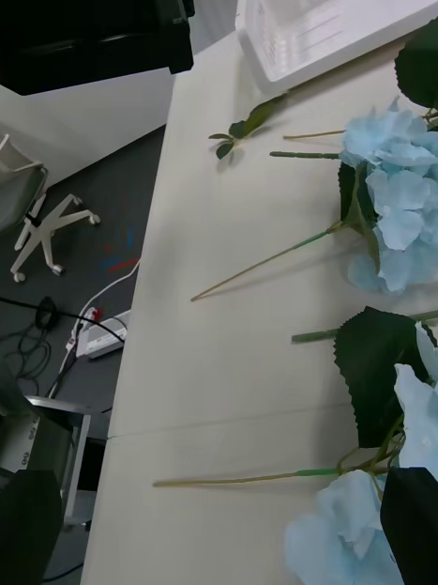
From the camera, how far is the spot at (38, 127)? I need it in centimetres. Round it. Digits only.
257
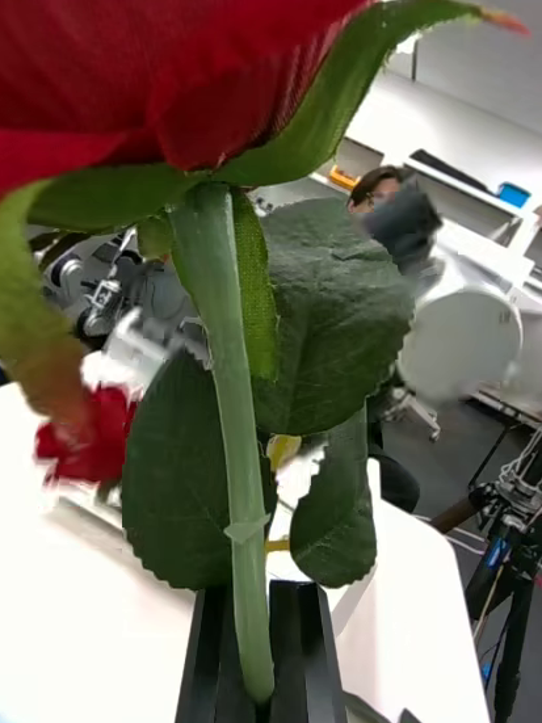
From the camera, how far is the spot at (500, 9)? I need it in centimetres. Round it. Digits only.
338
